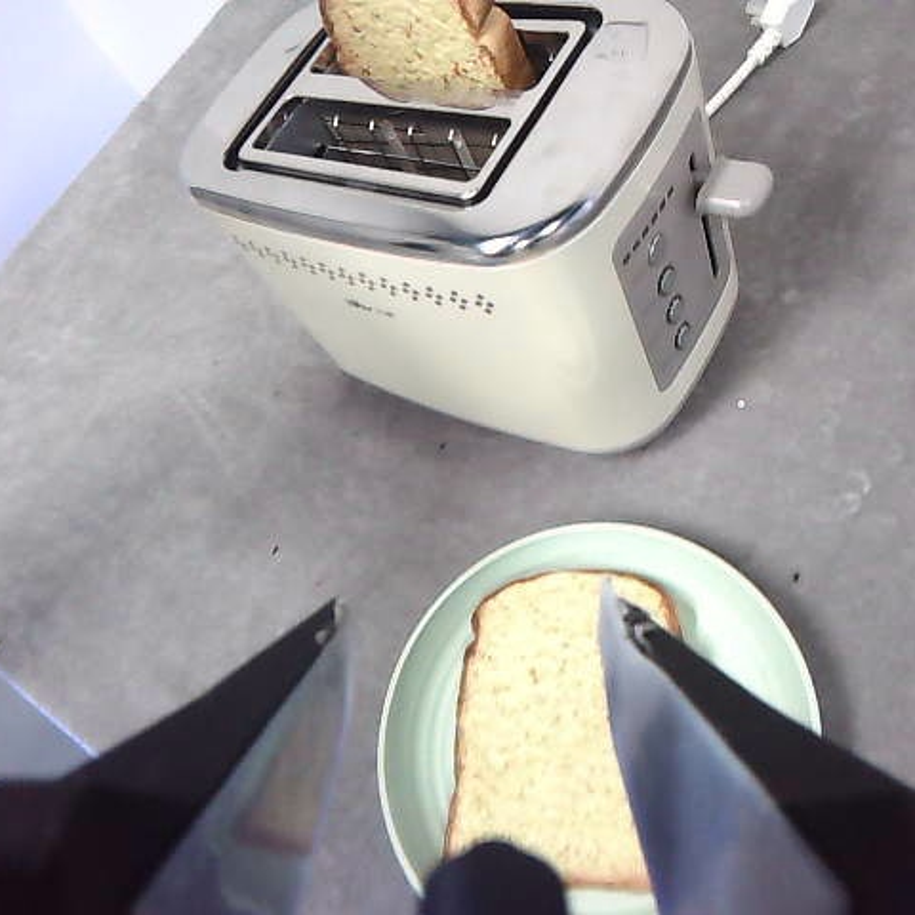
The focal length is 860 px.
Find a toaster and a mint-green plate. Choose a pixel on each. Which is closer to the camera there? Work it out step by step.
Toaster: at (513, 262), depth ≈ 33.4 cm
Mint-green plate: at (734, 628), depth ≈ 40.3 cm
Depths: 33.4 < 40.3
Closer to the camera: toaster
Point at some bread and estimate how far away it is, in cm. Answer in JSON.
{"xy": [441, 52], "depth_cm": 39.4}
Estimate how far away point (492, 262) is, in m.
0.336
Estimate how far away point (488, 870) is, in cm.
8.3
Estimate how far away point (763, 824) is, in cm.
7.9
